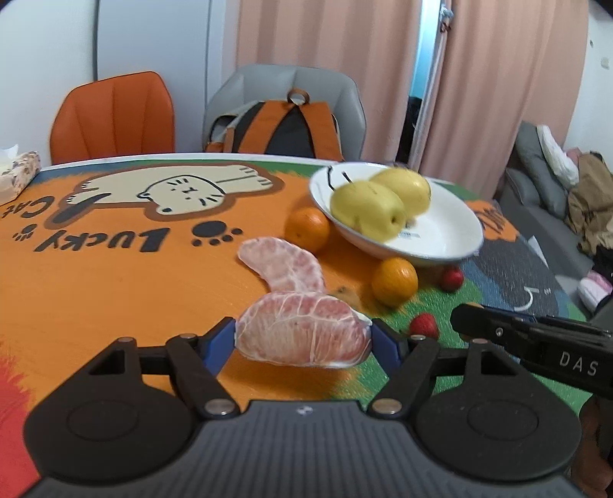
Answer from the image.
lens-to-pixel (x=333, y=177) distance (centimetres) = 34
pixel (x=496, y=146) ↔ pixel (x=447, y=313) distance (centimetres) = 187
range to pixel (x=447, y=313) (centimetres) = 23
